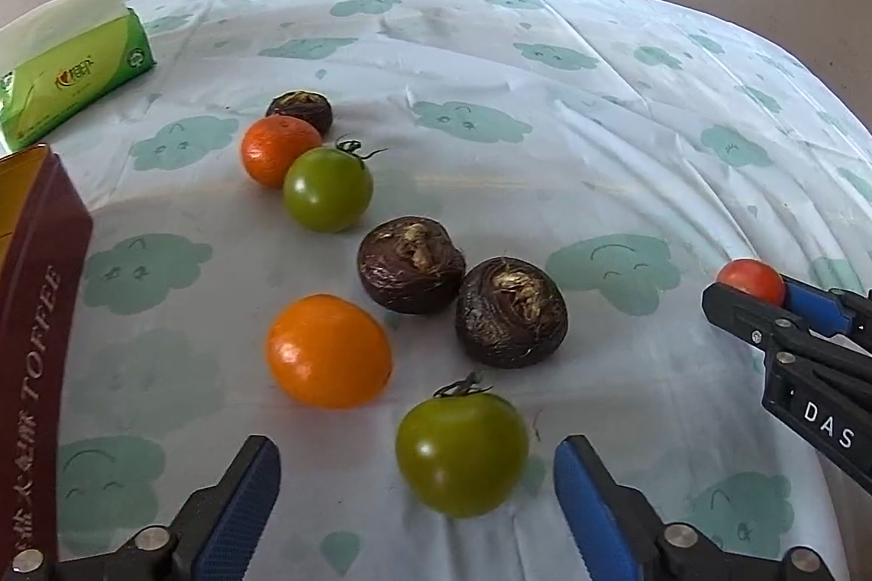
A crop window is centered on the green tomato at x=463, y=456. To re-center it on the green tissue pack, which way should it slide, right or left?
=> left
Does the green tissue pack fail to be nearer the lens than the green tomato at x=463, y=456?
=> yes
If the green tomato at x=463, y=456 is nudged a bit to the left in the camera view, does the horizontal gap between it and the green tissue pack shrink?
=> yes
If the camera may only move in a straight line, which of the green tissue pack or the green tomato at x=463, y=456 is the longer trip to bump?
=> the green tissue pack
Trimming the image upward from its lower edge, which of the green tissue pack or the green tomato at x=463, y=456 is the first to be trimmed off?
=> the green tomato
